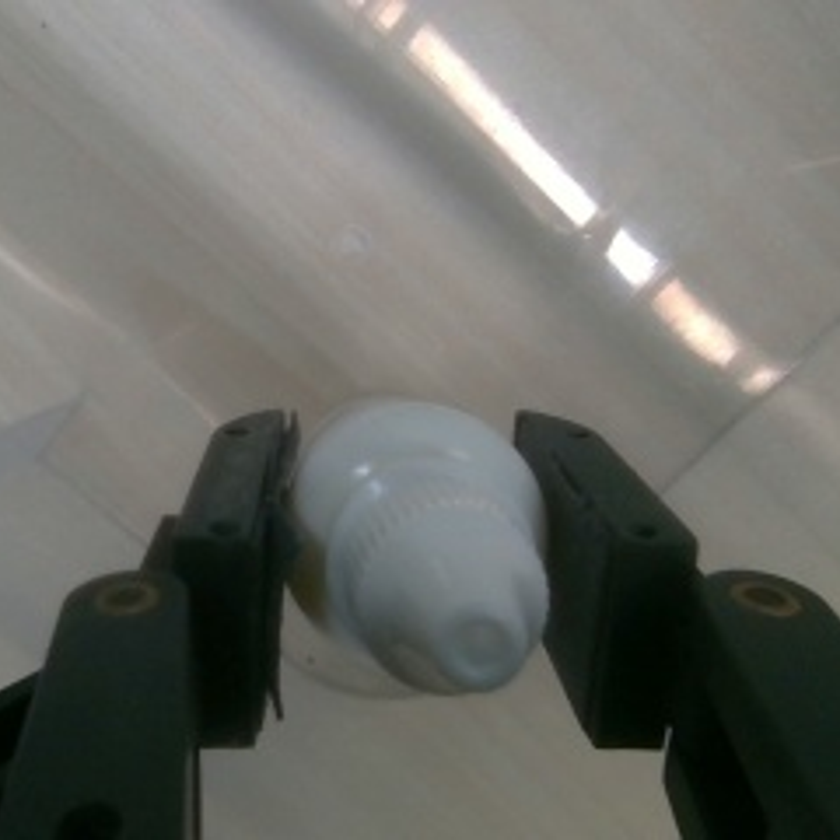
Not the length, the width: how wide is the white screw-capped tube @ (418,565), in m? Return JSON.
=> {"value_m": 0.026}
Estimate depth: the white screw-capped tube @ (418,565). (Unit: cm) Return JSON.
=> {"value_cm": 7.1}
